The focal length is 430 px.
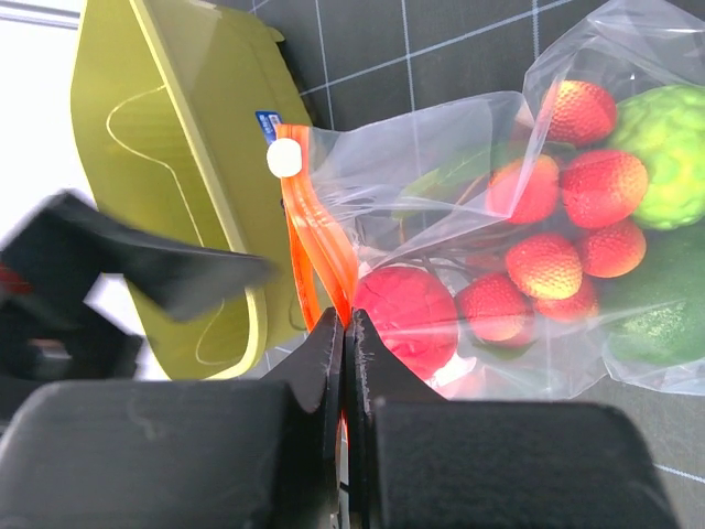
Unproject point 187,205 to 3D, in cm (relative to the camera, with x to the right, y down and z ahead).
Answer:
(-22.6, -8.0, 58.5)

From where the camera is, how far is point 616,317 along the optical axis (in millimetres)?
288

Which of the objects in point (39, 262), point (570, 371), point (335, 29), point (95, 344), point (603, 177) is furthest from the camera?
point (335, 29)

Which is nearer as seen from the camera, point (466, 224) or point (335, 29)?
point (466, 224)

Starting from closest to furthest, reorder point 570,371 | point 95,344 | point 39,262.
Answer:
point 39,262, point 95,344, point 570,371

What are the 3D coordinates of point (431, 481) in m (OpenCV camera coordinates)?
(0.005, 0.015, 0.030)

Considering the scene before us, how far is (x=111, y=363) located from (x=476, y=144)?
286mm

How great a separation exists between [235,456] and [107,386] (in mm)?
12

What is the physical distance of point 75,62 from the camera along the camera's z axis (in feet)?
1.492

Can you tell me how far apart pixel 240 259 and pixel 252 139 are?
0.163 meters

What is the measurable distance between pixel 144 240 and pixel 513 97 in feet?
0.877

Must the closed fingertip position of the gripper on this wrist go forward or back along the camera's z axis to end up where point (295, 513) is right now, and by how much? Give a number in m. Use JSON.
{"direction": "back", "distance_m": 0.099}

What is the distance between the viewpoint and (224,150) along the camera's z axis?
0.338 metres

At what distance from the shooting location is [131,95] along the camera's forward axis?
0.526 m

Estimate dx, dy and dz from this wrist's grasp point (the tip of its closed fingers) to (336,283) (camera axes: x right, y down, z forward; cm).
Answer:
(-0.3, -1.2, -1.6)

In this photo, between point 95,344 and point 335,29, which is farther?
point 335,29

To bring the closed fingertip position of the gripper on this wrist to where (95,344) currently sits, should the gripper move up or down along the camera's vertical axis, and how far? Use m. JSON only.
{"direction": "down", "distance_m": 0.025}

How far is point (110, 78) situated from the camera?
1.616 feet

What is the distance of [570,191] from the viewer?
0.899 feet

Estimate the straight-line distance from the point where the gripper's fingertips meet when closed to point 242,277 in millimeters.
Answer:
118

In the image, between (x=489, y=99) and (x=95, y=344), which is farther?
(x=489, y=99)

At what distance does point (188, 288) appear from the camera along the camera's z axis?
251 millimetres

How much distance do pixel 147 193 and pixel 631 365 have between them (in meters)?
0.556

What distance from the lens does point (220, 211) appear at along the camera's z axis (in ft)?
1.041

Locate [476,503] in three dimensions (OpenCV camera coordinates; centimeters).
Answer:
(0.8, 1.6, 2.9)

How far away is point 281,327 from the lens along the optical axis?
13.81 inches

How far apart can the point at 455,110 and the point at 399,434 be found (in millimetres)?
345
